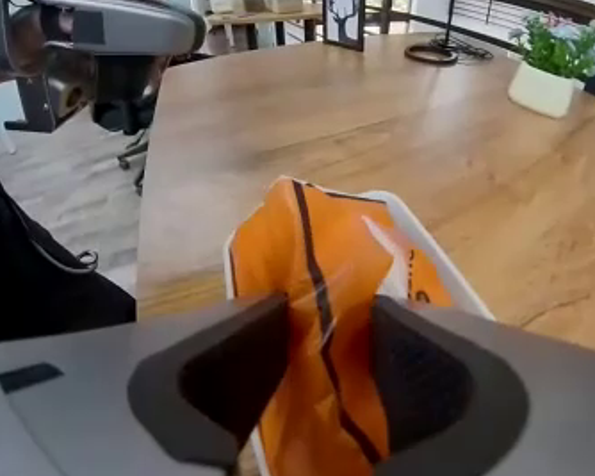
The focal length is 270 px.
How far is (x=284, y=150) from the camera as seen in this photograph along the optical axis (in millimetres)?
337

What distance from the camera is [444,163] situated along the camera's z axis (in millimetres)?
296

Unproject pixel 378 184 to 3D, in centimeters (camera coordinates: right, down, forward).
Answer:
(8.9, -5.7, 28.4)

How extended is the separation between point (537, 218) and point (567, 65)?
1.123 feet

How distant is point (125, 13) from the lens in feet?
0.335

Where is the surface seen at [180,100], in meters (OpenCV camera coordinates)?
(-0.239, -0.259, 0.468)

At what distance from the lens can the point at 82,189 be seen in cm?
167.5

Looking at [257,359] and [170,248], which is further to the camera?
[170,248]

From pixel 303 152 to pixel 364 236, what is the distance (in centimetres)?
23.4

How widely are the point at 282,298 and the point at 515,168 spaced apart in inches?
13.66

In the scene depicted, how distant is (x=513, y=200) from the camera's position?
0.248m

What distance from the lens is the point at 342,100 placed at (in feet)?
1.363

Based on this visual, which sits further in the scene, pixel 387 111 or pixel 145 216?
pixel 387 111

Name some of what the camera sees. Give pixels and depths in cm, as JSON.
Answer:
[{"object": "crumpled orange pack", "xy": [317, 298], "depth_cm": 11.5}]

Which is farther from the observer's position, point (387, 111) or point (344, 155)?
point (387, 111)

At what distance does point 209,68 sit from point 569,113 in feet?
2.818

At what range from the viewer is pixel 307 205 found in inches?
5.05

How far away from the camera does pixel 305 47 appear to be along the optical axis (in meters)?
0.657
